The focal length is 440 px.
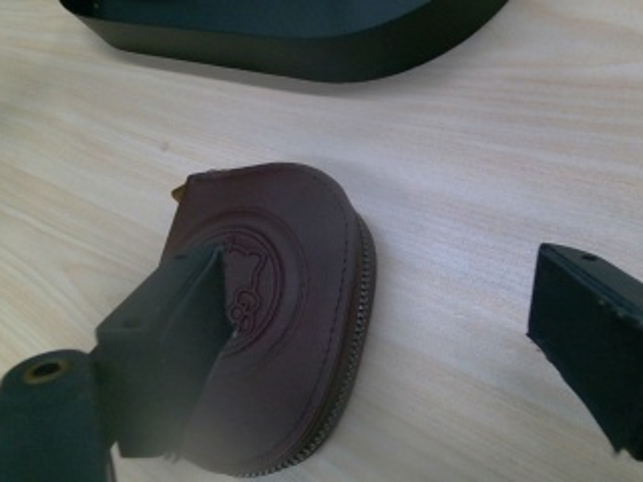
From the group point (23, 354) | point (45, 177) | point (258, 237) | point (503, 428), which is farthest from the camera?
point (45, 177)

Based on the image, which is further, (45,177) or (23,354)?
(45,177)

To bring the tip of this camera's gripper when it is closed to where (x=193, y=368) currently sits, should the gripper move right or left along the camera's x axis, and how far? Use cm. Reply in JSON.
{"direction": "left", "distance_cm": 3.7}

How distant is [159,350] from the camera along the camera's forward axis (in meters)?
0.067

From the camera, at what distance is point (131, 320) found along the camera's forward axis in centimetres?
7.0

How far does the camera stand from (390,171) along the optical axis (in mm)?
175

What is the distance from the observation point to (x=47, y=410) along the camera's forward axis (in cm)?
5.6

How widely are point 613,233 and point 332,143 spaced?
4.42 inches

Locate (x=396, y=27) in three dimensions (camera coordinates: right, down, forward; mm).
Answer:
(29, -82, 166)

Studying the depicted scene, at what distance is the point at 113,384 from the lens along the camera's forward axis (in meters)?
0.067

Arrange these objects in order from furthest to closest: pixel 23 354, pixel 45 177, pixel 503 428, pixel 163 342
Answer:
pixel 45 177 > pixel 23 354 > pixel 503 428 > pixel 163 342

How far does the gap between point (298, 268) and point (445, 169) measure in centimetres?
6.9

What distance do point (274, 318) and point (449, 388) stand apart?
62 mm

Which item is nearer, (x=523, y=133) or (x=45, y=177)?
(x=523, y=133)

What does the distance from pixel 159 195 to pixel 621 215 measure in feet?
0.653

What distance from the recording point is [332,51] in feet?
0.587

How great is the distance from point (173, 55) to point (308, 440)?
0.216 metres

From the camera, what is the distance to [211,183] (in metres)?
0.178

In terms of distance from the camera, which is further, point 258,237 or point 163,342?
point 258,237

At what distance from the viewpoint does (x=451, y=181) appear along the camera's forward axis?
0.164 m

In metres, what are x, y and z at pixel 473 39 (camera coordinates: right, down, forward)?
(0.064, -0.084, 0.179)

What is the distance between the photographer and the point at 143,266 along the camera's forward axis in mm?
211

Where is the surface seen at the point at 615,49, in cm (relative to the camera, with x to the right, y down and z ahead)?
(10.8, -7.0, 15.4)

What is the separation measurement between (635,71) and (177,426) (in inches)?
7.08

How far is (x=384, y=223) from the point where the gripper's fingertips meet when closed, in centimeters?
6.1

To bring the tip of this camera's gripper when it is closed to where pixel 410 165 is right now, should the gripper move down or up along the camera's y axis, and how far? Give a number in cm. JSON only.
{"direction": "up", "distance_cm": 3.9}

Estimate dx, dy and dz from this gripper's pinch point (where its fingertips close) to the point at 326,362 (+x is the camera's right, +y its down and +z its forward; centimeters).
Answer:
(-1.2, 2.8, 2.1)
